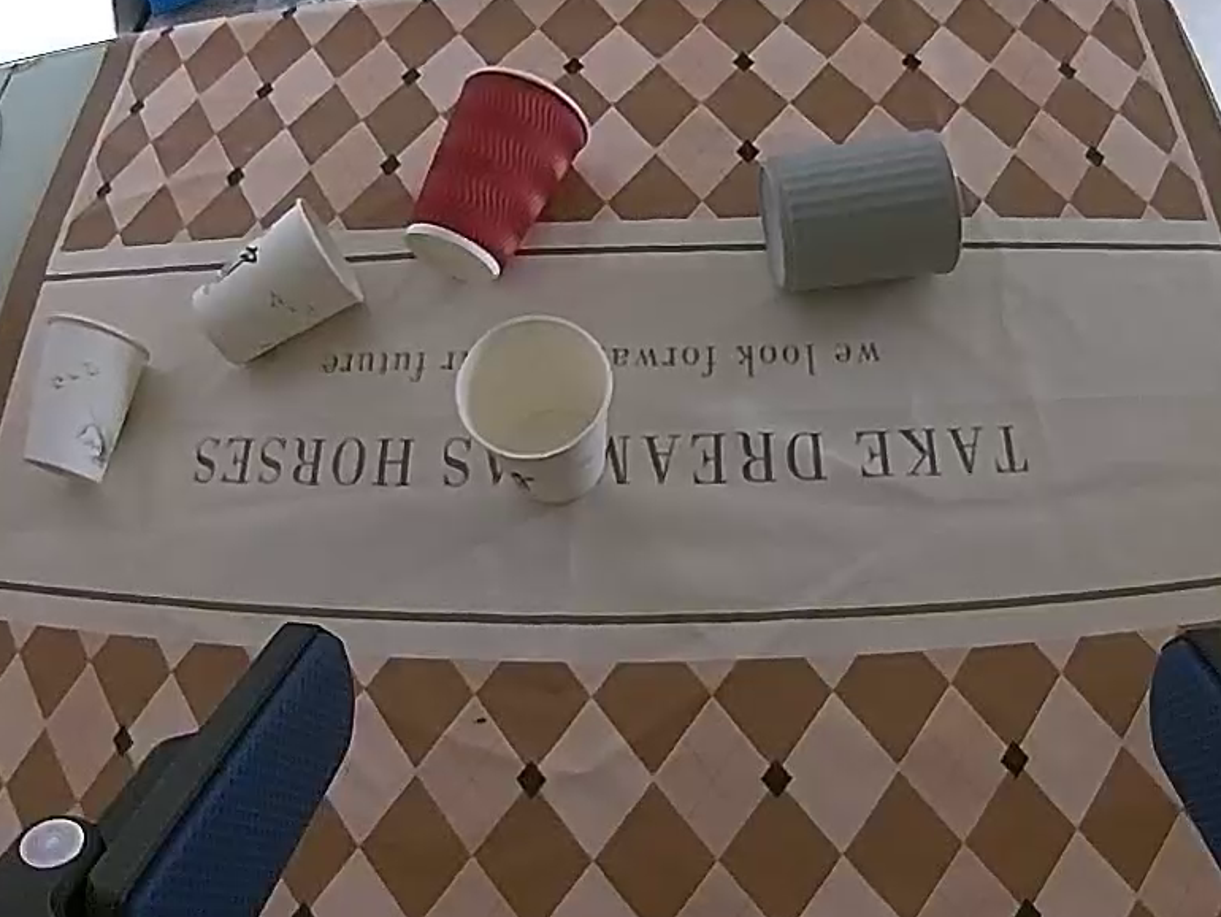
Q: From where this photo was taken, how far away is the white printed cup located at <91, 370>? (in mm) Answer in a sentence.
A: The white printed cup located at <91, 370> is at a depth of 486 millimeters.
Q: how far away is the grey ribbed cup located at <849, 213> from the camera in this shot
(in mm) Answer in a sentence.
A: The camera sees the grey ribbed cup located at <849, 213> at a depth of 527 millimeters.
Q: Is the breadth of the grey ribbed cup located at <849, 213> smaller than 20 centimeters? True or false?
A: True.
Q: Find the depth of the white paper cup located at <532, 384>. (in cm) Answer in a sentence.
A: Along the camera's viewing axis, the white paper cup located at <532, 384> is 46 centimeters out.
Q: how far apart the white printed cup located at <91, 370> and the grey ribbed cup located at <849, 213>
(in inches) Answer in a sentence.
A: In the real scene, the white printed cup located at <91, 370> and the grey ribbed cup located at <849, 213> are separated by 18 inches, point to point.
